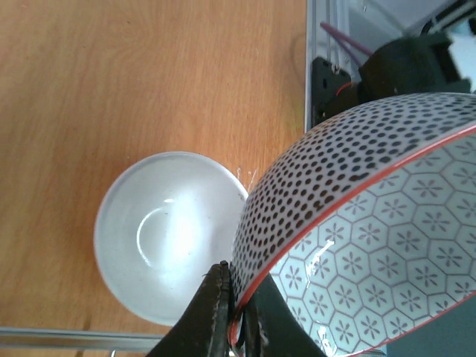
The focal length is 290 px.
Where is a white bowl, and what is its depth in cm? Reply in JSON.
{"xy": [167, 219], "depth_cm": 24.3}
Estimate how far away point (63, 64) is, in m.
0.24
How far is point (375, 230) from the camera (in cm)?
13.4
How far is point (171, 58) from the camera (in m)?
0.29
